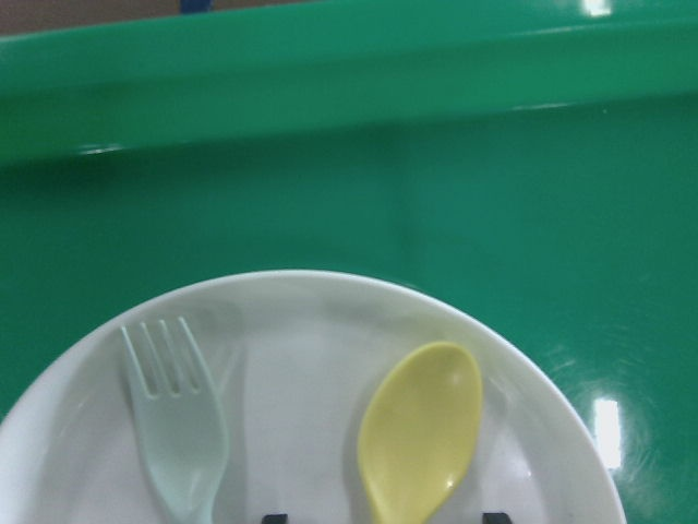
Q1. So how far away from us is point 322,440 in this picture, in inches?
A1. About 6.0 inches from the camera.

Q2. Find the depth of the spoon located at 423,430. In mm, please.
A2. Estimated at 147 millimetres.

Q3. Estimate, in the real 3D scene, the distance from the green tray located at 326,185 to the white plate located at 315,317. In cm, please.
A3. About 4.0 centimetres apart.

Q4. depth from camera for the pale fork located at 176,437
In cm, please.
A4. The camera is 14.6 centimetres from the pale fork located at 176,437.

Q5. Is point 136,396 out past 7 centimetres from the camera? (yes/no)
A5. Yes

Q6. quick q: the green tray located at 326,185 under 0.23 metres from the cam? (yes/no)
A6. Yes

